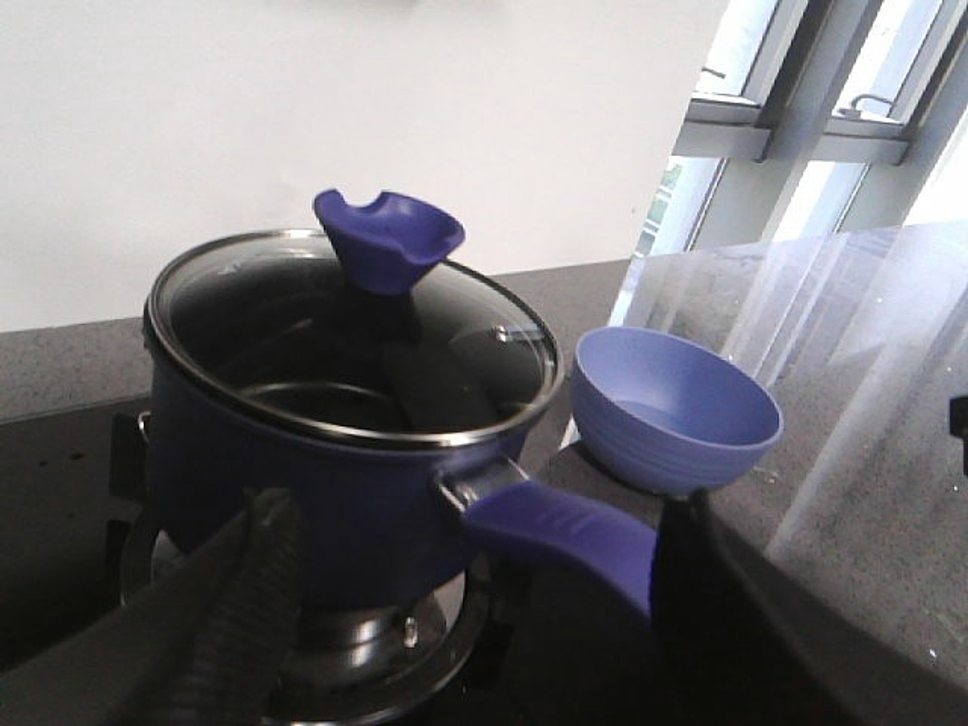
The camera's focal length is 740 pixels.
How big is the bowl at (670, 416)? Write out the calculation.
True span ≈ 12.6 cm
Edge pixels: (573, 369), (757, 461)
Span in the image = √((757 - 573)² + (461 - 369)²) = 206 px
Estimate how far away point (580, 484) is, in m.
0.48
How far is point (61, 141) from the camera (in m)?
0.44
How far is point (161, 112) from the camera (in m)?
0.47
